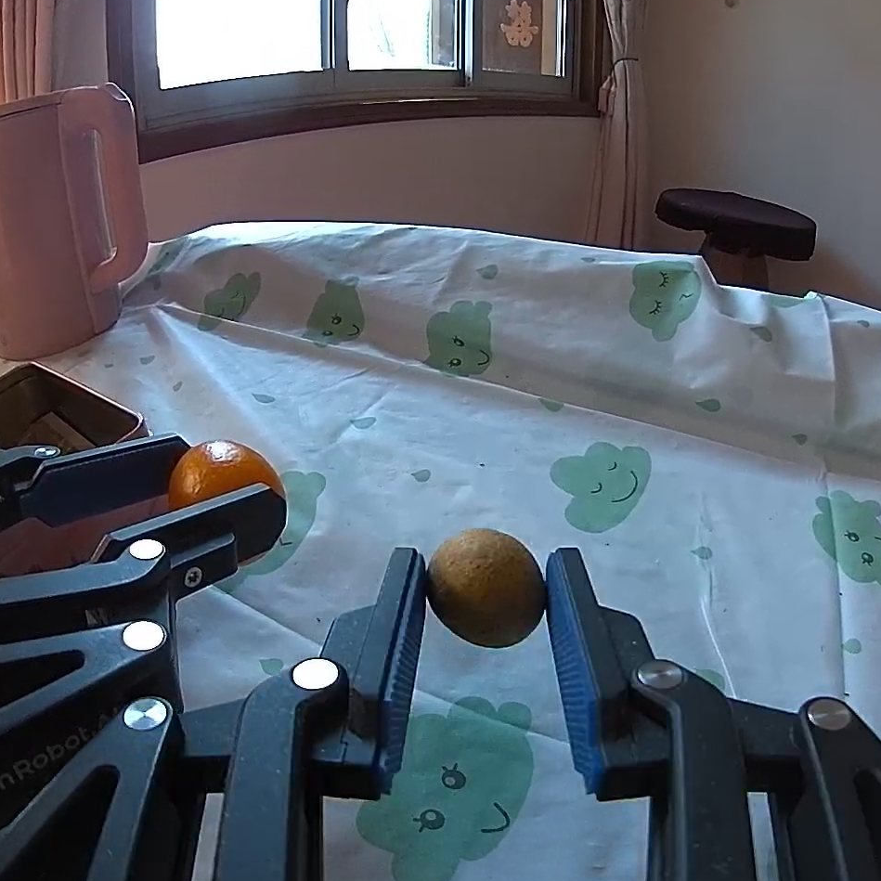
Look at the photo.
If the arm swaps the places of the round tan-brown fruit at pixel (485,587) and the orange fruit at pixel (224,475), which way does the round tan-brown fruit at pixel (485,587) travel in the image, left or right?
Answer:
left
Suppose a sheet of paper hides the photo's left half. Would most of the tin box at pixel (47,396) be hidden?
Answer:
yes
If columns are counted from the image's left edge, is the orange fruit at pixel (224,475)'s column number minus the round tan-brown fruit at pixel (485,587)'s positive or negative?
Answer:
negative
